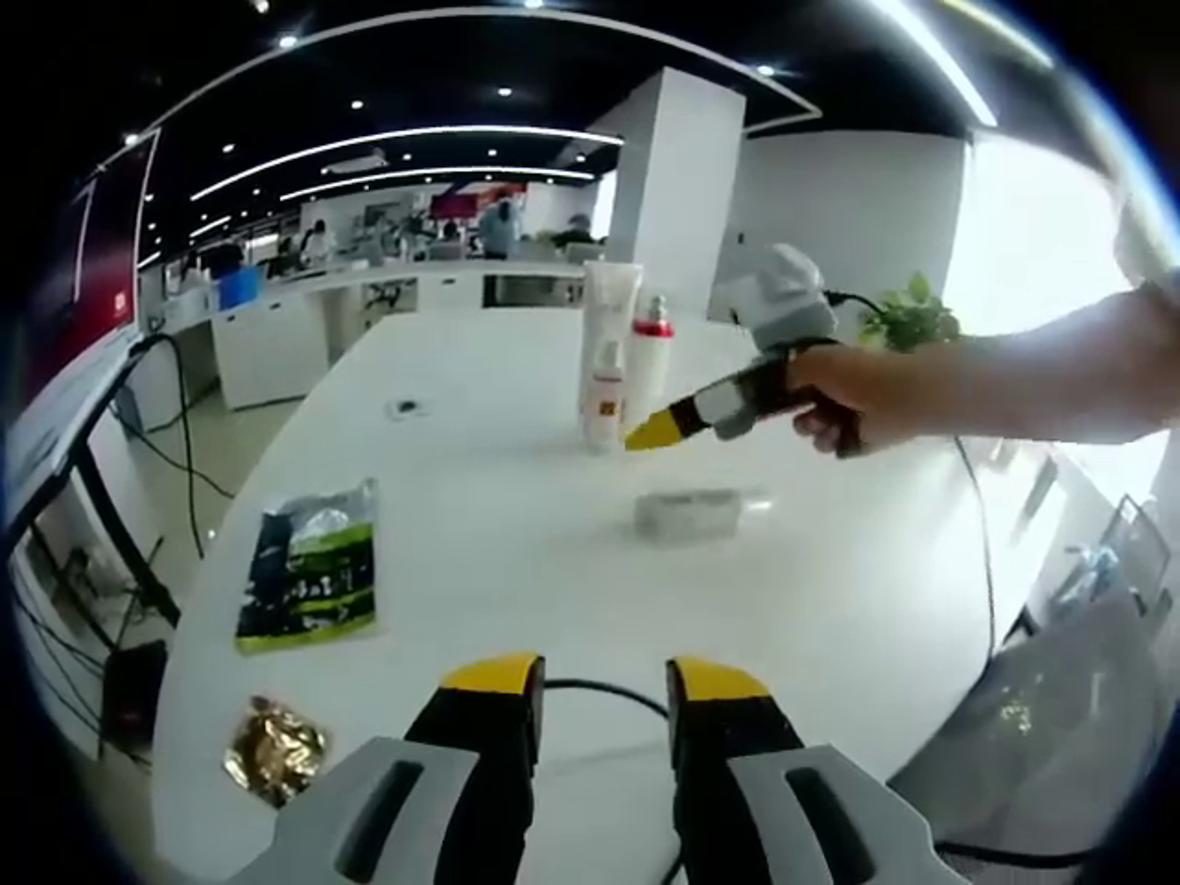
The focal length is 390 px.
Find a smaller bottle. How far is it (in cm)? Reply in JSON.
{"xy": [603, 397], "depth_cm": 35.5}
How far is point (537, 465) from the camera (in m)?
0.365
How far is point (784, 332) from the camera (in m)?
0.233
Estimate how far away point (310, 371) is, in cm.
203.2
